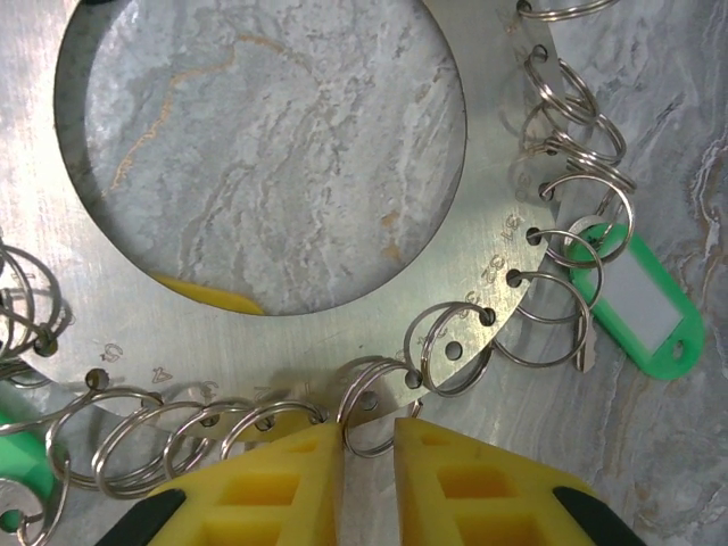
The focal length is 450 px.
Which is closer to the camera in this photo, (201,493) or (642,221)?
(201,493)

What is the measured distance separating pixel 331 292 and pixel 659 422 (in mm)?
96

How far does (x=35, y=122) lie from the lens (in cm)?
9.1

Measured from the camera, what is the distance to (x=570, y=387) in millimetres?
114

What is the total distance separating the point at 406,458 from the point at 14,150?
9.8 cm

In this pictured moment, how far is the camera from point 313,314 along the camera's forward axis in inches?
3.86

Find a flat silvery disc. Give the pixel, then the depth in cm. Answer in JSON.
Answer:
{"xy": [479, 171], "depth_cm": 10.9}

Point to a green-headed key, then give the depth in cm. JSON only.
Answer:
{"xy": [639, 304], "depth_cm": 11.7}

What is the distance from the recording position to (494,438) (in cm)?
11.0

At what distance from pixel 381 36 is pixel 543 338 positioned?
3.29 inches

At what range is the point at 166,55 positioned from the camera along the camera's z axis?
9.5 centimetres

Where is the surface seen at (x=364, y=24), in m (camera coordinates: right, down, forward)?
(0.000, -0.058, 0.103)

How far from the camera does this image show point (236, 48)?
0.321ft

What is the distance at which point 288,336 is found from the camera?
0.319 ft

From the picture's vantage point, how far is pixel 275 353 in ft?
0.317

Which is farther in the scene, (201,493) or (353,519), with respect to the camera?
(353,519)

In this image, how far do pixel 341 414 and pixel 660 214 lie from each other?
99 millimetres

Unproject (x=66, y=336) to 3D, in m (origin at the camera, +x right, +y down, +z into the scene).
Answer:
(-0.062, 0.013, 0.091)
